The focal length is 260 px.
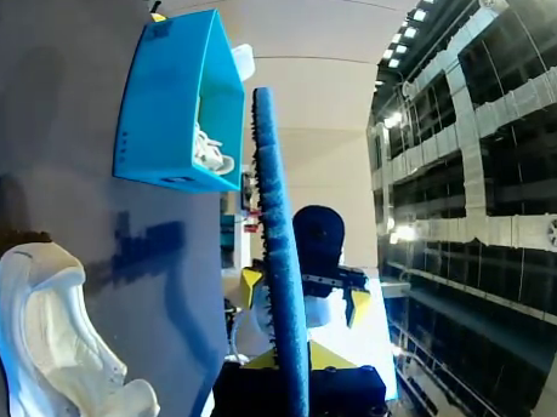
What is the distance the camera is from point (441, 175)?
207.36 inches

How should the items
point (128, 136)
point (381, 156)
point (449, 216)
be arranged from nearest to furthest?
1. point (128, 136)
2. point (449, 216)
3. point (381, 156)

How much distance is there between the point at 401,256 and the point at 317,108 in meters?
5.74

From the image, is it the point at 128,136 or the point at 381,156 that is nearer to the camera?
the point at 128,136

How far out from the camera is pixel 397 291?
6212 millimetres

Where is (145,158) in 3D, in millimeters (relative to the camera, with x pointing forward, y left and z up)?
(337, 196, 79)

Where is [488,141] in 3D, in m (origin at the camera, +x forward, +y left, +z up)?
(3.712, -4.059, 1.533)

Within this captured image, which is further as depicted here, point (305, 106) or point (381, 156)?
point (381, 156)

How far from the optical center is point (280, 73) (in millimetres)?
2277

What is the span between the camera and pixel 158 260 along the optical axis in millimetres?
488

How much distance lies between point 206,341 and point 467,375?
19.789ft

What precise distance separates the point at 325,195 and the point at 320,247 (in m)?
2.26

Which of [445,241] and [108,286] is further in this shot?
[445,241]

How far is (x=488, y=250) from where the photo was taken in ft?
12.51

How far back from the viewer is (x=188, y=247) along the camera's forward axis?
666mm

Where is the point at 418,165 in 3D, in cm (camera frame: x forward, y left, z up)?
(599.5, -361.3, 124.1)

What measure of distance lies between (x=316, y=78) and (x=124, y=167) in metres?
2.38

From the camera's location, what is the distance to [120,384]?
15.8 centimetres

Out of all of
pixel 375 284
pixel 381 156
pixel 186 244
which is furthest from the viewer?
pixel 381 156

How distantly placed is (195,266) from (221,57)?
56.4cm

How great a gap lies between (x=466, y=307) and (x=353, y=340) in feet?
14.73

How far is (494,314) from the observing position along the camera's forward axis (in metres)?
3.42

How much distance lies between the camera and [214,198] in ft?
3.05
